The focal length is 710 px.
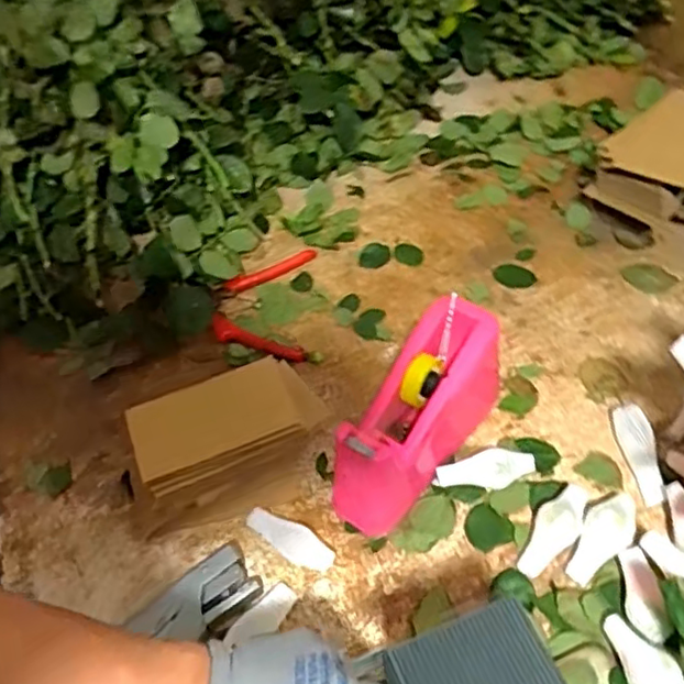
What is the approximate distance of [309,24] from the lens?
1.143 m

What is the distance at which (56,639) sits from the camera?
0.389m

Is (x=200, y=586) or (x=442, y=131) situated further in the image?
(x=442, y=131)

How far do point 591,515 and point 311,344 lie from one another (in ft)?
1.033

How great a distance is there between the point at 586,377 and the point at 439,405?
0.600 ft

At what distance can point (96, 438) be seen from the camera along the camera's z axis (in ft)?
2.225

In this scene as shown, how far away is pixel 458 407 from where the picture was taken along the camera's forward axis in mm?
626

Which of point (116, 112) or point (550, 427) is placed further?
point (116, 112)

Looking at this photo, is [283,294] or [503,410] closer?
[503,410]

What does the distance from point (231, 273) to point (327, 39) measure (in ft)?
1.397

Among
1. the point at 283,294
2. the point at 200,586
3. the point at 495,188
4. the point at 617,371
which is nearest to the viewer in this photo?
the point at 200,586

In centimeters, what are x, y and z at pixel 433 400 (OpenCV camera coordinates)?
(7.9, 5.0, 60.5)

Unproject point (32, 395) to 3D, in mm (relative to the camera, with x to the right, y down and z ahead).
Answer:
(-329, 57, 750)

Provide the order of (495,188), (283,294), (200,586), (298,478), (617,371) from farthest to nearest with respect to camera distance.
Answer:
(495,188) → (283,294) → (617,371) → (298,478) → (200,586)

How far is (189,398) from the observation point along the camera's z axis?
61.3cm

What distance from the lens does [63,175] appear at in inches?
31.26

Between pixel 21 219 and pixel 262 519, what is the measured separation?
427 mm

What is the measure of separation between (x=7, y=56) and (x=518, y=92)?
2.219ft

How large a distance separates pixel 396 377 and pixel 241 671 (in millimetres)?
278

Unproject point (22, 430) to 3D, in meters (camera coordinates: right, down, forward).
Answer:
(-0.321, 0.089, 0.709)

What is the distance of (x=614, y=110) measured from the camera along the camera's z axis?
0.939 metres

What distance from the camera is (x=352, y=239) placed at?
0.834 metres

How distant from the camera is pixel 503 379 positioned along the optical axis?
0.707 m
